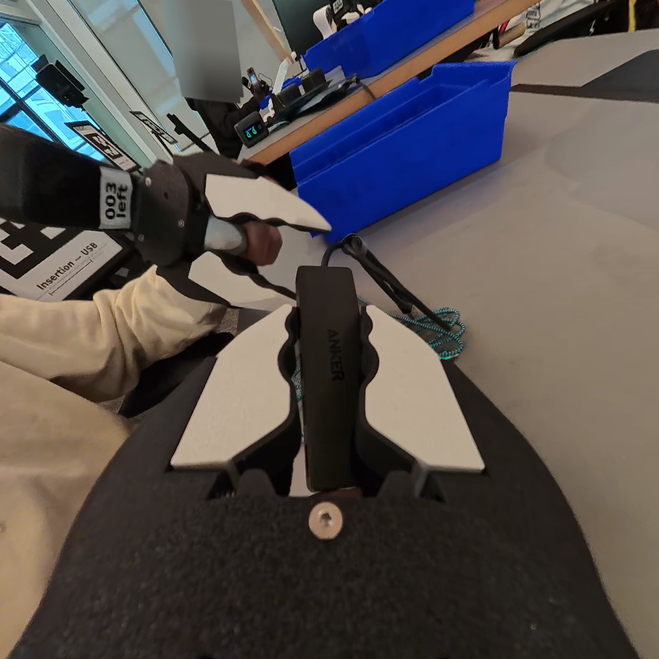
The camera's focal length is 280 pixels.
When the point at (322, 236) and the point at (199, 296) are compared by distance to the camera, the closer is the point at (199, 296).
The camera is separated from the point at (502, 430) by 7.0 centimeters.
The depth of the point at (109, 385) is 41.1 centimeters.
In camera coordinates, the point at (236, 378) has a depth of 8.5 centimeters.
